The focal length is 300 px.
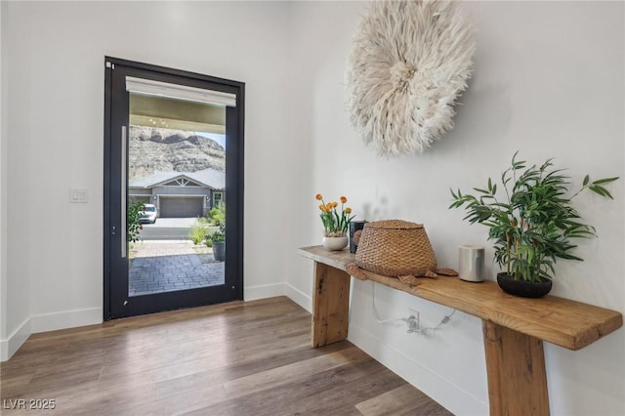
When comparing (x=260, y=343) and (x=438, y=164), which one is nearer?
(x=438, y=164)

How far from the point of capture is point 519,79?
3.91 ft

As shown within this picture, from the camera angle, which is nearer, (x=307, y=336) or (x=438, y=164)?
(x=438, y=164)

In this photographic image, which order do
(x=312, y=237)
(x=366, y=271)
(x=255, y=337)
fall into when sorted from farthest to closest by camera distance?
(x=312, y=237), (x=255, y=337), (x=366, y=271)

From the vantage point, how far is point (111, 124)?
2391 millimetres

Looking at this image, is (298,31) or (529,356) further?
(298,31)

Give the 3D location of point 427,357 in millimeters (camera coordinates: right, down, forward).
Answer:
(599, 782, 1562)

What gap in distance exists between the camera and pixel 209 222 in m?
2.82

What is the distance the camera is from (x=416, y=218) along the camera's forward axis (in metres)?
1.63

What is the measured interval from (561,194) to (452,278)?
50 centimetres

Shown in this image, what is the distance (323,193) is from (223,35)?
5.81ft

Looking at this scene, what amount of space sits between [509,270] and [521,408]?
0.45 meters

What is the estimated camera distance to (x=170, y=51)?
2574 mm

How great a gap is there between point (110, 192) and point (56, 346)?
1121 mm

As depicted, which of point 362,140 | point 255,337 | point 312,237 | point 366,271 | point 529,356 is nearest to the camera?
point 529,356

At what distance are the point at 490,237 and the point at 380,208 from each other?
766mm

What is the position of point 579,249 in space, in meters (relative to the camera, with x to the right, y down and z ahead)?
(0.91, 0.14, 1.02)

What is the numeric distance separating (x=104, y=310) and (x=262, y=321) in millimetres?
1260

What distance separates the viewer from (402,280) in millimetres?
1236

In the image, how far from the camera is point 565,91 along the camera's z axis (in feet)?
3.48

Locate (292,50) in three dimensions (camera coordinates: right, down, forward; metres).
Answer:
(-0.20, -1.58, 3.01)

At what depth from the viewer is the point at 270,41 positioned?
3002 millimetres

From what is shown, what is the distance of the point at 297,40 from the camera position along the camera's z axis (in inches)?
115
